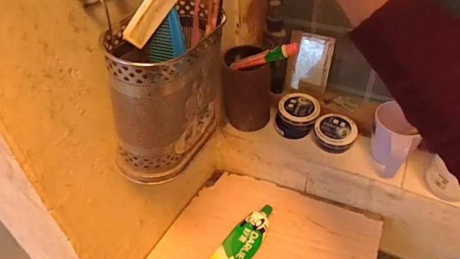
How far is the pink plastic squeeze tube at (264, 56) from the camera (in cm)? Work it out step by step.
Edges: (231, 68), (299, 46)
Actual span: about 11.9 cm
Apparent span = sqrt((299 - 231)^2 + (68 - 46)^2) = 71 px
Focal length: about 360 px
Distance = focal length * actual span / apparent span = 360 * 11.9 / 71 = 60.3 cm
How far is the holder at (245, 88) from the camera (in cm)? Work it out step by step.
Edges: (246, 45), (245, 131)
Actual span: about 15.8 cm
Apparent span = sqrt((246 - 245)^2 + (131 - 45)^2) = 86 px
Distance = focal length * actual span / apparent span = 360 * 15.8 / 86 = 66.1 cm
